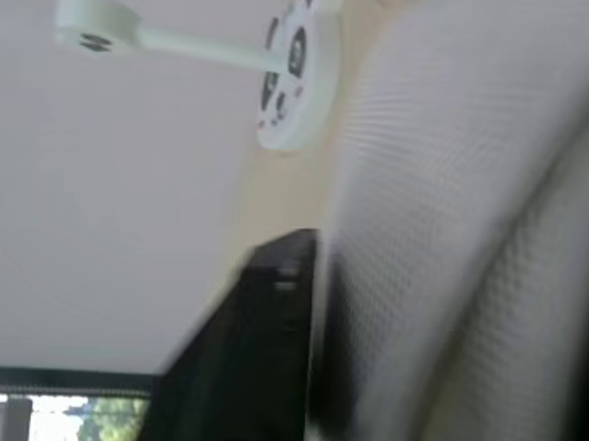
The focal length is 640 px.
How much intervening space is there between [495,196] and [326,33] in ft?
1.08

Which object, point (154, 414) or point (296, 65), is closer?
point (154, 414)

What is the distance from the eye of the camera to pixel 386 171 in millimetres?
81

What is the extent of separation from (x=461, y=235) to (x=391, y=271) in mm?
11

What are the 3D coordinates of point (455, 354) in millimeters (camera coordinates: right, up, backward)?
(17, -14, -65)

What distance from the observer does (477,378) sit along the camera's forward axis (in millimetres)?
63

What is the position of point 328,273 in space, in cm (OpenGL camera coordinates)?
(0.5, -0.7, -8.6)

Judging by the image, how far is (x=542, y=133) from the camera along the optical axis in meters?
0.06

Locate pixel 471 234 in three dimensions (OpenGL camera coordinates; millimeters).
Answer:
(18, -1, -62)

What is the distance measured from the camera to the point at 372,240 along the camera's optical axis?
7.8 centimetres

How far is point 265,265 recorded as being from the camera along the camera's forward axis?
8.1 centimetres

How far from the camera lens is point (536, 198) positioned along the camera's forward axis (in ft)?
0.20

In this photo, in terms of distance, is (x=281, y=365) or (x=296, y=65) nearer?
(x=281, y=365)

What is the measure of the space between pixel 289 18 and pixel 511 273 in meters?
0.38

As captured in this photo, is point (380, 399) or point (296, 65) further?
point (296, 65)

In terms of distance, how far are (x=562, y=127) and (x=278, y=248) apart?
1.65 inches

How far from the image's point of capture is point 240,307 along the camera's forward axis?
2.81 inches

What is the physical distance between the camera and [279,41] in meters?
0.43

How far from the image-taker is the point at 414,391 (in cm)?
6.5

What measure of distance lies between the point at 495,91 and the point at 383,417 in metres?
0.04
